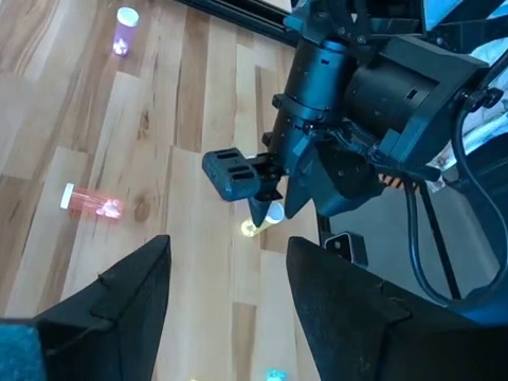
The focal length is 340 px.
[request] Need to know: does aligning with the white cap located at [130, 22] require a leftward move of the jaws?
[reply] yes
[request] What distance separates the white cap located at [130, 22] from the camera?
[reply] 0.443 metres
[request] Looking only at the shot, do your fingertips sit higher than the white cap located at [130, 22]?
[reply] no
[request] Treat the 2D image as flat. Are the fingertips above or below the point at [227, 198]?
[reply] below
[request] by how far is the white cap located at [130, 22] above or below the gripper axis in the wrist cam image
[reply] 0.113 metres up
